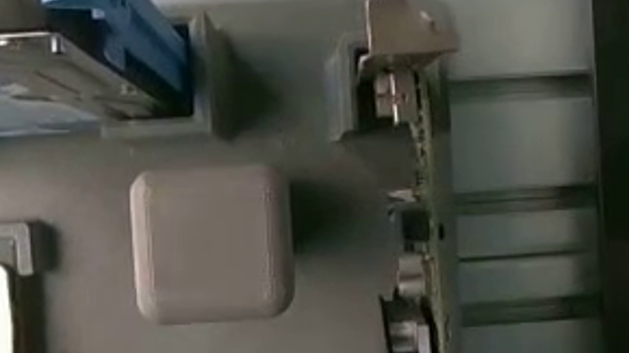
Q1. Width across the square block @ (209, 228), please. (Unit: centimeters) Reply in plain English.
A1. Roughly 2.9 centimetres.

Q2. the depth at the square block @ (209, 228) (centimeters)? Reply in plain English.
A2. I'd estimate 15.7 centimetres.

